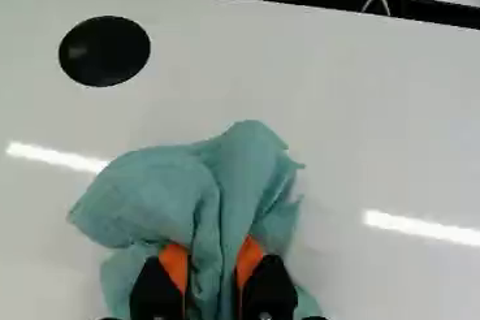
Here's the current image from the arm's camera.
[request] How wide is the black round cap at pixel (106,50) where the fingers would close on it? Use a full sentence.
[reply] The true width of the black round cap at pixel (106,50) is 8.7 cm.
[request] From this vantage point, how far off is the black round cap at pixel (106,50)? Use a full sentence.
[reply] The depth of the black round cap at pixel (106,50) is 29.7 cm.
